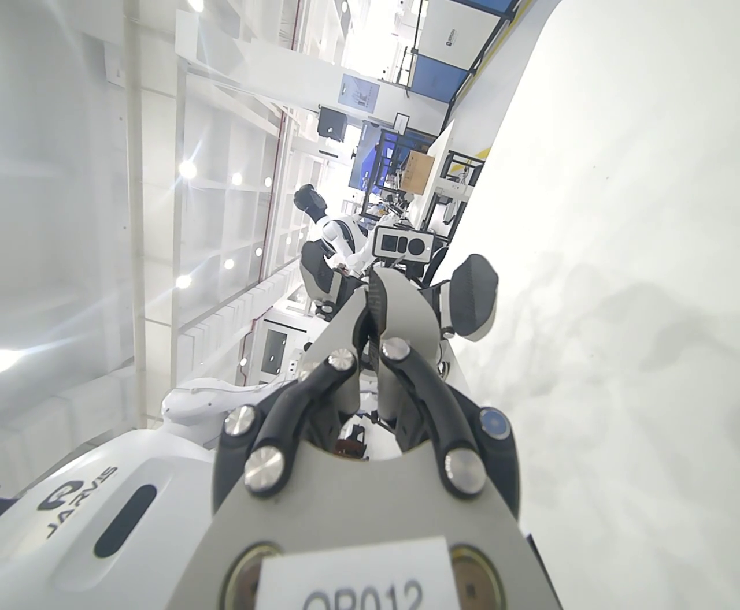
depth from camera for point [529, 484]
a: 39 cm b: 21 cm
b
Given 230 cm, is point [203, 190] nearer the camera than that?
a: Yes b: No
b
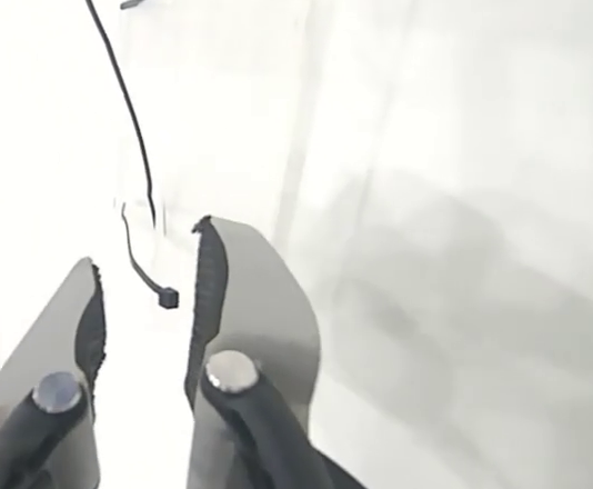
depth from camera for point [403, 330]
a: 25 cm b: 84 cm c: 14 cm d: 46 cm
c
Given 37 cm, is point [84, 118] nearer the camera than that?
a: Yes b: No
a
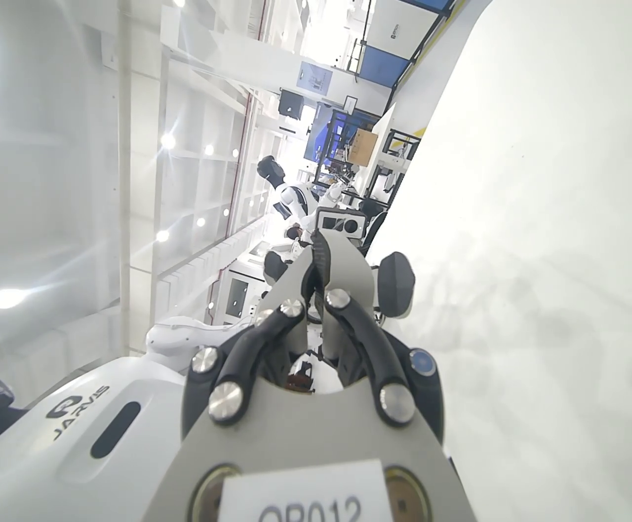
depth from camera for point [188, 112]
a: 225 cm b: 370 cm
b
Given 700 cm, is point [103, 269] nearer the camera than that?
a: No b: Yes
b
